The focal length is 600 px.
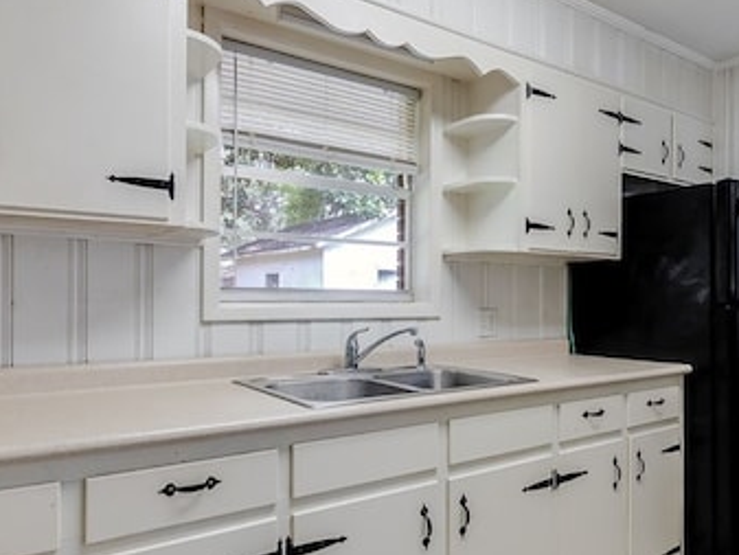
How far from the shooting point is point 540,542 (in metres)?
1.89

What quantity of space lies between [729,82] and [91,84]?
333cm

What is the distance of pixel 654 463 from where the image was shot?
2.27m

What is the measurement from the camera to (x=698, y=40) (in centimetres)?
311

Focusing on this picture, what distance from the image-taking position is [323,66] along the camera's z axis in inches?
90.3

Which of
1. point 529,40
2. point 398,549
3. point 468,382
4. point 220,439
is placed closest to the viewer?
point 220,439

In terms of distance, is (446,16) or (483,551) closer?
(483,551)

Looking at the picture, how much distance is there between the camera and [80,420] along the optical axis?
134 centimetres

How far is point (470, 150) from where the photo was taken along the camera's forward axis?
8.45ft

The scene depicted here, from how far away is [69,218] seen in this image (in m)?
1.46

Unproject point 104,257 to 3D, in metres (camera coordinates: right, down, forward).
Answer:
(-0.75, -0.05, 1.75)

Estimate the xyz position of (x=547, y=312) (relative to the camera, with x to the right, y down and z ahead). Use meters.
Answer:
(0.85, 0.17, 2.80)

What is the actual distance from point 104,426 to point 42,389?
473 millimetres

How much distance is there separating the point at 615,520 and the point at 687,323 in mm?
864

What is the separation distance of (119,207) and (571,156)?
181cm

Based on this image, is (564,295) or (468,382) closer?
(468,382)

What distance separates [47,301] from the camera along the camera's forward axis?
167 centimetres

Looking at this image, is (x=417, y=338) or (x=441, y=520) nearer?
(x=441, y=520)

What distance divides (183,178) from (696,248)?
6.50 ft

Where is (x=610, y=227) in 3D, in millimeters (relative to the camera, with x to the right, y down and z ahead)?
(1069, -218, 2608)

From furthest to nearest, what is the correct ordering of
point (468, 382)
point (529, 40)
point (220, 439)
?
1. point (529, 40)
2. point (468, 382)
3. point (220, 439)

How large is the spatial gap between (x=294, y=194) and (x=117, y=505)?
131 centimetres

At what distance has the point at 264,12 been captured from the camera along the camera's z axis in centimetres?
199
